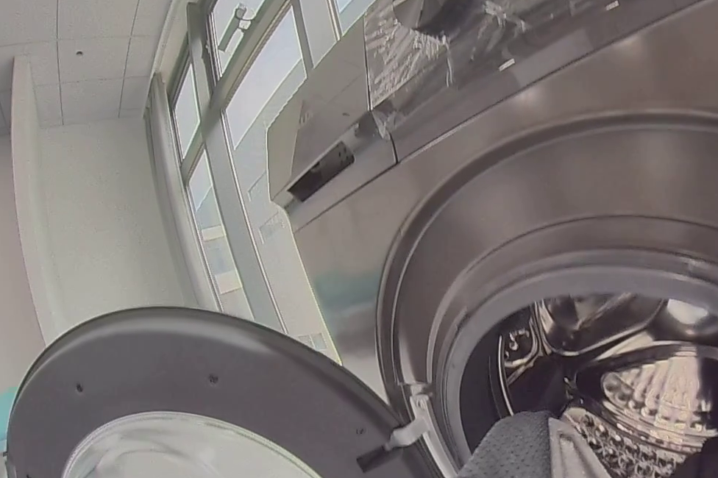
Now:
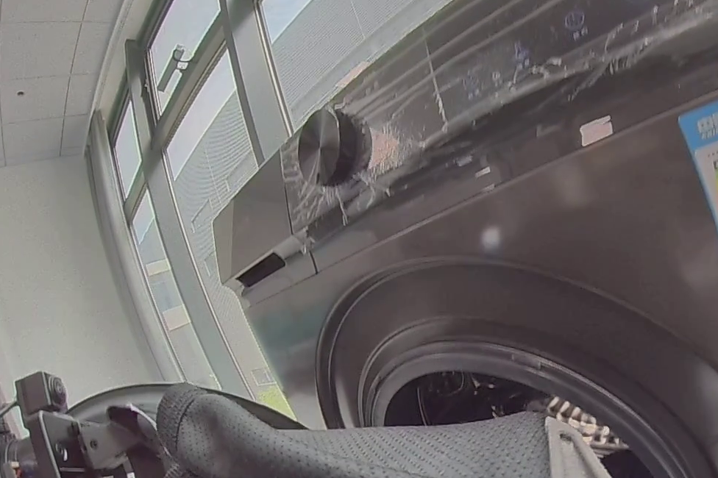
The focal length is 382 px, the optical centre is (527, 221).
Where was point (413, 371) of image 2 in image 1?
[512, 301]
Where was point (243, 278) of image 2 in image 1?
[297, 188]
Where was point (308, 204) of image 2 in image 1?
[398, 65]
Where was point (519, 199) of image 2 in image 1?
out of view
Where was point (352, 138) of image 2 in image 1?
out of view
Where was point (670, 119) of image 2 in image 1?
out of view
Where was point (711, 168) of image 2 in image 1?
out of view
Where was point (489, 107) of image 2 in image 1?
out of view
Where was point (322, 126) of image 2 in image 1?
out of view
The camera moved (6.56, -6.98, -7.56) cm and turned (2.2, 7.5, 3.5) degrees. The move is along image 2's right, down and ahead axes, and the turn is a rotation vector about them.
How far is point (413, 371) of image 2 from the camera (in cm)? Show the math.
Same point in image 1: (512, 301)
Lens distortion: too large to triangulate
Estimated depth ≈ 29.8 cm
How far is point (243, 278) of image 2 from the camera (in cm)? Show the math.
Same point in image 1: (297, 188)
Lens distortion: too large to triangulate
Estimated depth ≈ 37.6 cm
